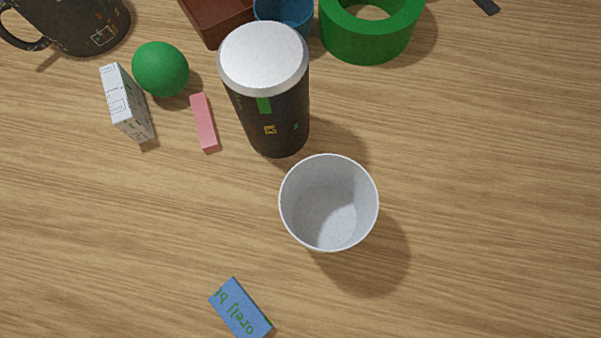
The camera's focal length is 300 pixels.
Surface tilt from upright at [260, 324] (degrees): 89
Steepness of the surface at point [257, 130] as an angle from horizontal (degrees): 90
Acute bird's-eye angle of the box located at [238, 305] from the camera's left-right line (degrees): 47
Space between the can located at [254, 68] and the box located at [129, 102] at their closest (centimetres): 10.1
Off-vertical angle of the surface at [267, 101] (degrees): 0
